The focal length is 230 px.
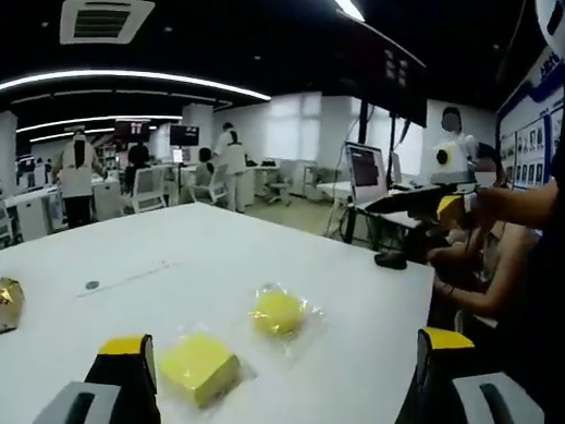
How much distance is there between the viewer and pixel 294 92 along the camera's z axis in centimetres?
507.5

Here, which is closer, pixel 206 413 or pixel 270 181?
pixel 206 413

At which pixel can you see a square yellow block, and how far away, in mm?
(198, 365), 209 mm

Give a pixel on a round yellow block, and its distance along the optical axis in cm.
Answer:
(279, 312), 33.0 cm

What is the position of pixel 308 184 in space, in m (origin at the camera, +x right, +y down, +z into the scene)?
(0.575, -0.605, 5.064)

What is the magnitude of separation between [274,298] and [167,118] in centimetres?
687.6

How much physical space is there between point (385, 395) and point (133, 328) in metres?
0.396

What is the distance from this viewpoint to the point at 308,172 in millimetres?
5024

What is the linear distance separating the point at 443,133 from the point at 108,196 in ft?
17.993

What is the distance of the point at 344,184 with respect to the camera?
97.24 inches

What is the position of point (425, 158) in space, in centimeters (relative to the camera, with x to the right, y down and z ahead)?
(268.6, -106.0, 369.0)

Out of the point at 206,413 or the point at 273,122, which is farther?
the point at 273,122

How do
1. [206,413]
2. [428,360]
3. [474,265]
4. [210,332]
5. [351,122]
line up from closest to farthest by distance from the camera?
[428,360] < [206,413] < [210,332] < [474,265] < [351,122]

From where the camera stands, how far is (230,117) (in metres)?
6.199

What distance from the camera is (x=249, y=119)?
19.176 ft

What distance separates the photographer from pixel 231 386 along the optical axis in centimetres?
22.2

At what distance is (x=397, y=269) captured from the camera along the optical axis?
553 mm

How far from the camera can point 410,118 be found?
826 mm

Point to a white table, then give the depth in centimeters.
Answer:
(173, 251), 59.8 centimeters

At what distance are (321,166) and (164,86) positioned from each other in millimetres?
4173
